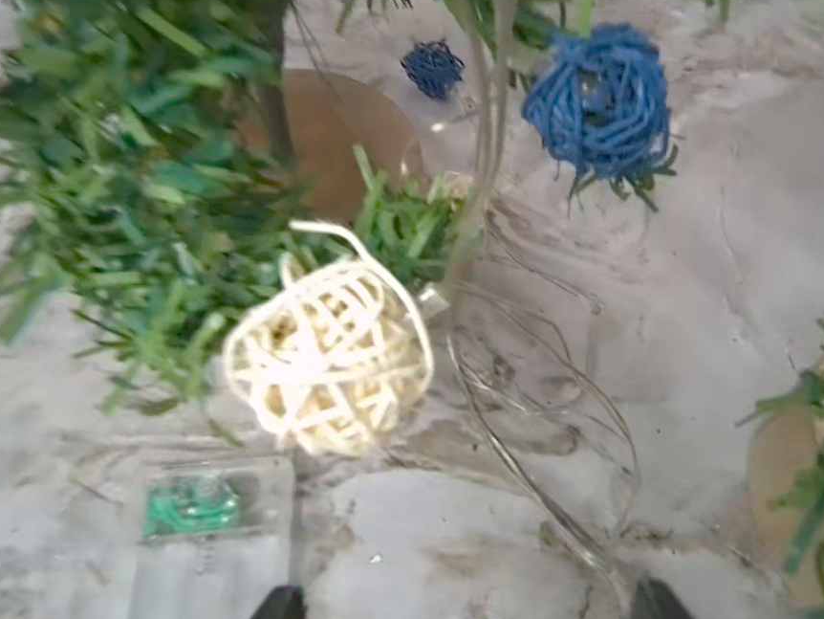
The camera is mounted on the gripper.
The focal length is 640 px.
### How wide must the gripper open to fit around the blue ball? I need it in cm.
3cm

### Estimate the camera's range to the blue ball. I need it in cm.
13cm

